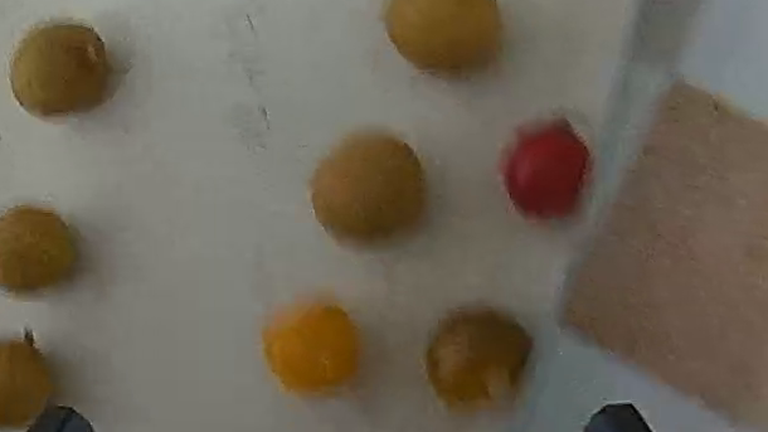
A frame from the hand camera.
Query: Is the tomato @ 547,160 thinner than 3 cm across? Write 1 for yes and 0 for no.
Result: 1
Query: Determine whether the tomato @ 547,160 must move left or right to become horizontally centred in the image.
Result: Left.
